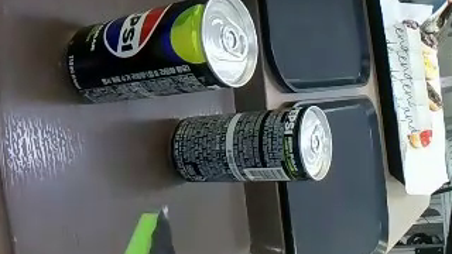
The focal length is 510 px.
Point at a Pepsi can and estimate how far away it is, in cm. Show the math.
Location: (163, 50)
Opposite edges: (151, 8), (172, 93)
Apparent size = √((172 - 151)² + (93 - 8)²) = 88 px
True size ≈ 4.8 cm
Distance = focal length × true size / apparent size = 510 × 4.8 / 88 = 27.8 cm
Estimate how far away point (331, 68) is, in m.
0.70
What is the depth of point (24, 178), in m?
0.27
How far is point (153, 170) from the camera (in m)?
0.37
